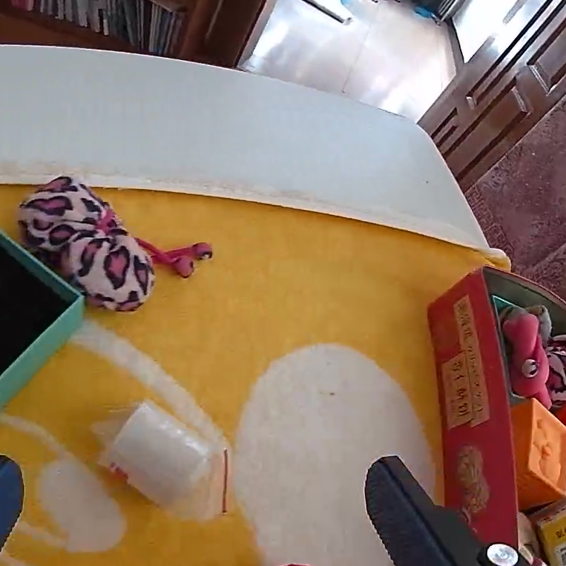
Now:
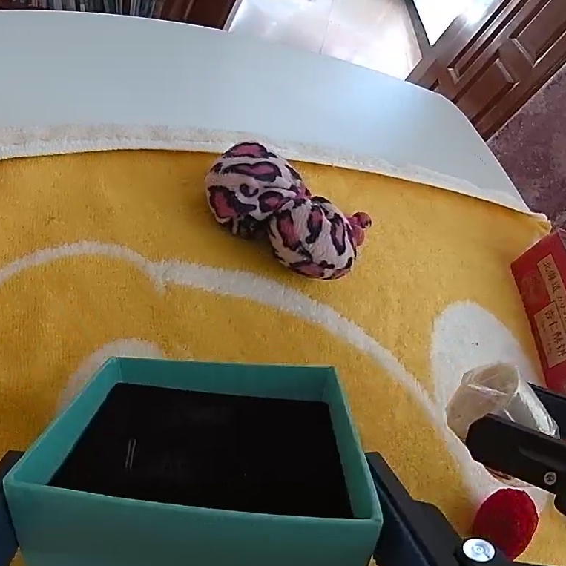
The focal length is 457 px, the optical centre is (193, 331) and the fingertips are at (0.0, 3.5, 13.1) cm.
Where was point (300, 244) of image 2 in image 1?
[74, 276]
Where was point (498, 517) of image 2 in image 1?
out of view
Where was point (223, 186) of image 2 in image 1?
[23, 220]
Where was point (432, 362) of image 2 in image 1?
[247, 408]
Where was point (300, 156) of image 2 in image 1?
[152, 184]
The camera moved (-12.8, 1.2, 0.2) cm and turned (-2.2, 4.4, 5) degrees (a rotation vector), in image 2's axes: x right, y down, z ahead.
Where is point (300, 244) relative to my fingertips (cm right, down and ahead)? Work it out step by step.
Match in image 1: (74, 276)
Lens distortion: small
With the camera's turn undone = (74, 276) rotated by (2.2, -4.4, -5) degrees = (30, 269)
Disparity in x = 30 - 300 = -270 px
Pixels from centre = 30 - 193 = -163 px
Depth = (focal length * move right - pixels from centre * move ahead) / disparity = (457 * (-12.8) - (-163) * 0.2) / (-270) = (-5849.6 - (-32.6)) / (-270) = -5817 / (-270) = 21.5 cm
Right of the camera: about 5.3 cm
Down from the camera: about -4.3 cm
Offset = (right, down, depth) - fingertips = (5.3, -4.3, 21.5) - (0.0, 3.5, 13.1) = (5.3, -7.8, 8.4) cm
Between the fingers? no
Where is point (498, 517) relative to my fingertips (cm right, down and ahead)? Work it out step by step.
Match in image 1: out of view, so can't triangulate
Depth by eye: about 18.7 cm
Right of the camera: about 16.2 cm
Down from the camera: about 9.8 cm
Offset = (right, down, depth) - fingertips = (16.2, 9.8, 18.7) - (0.0, 3.5, 13.1) = (16.2, 6.3, 5.6) cm
Between the fingers? no
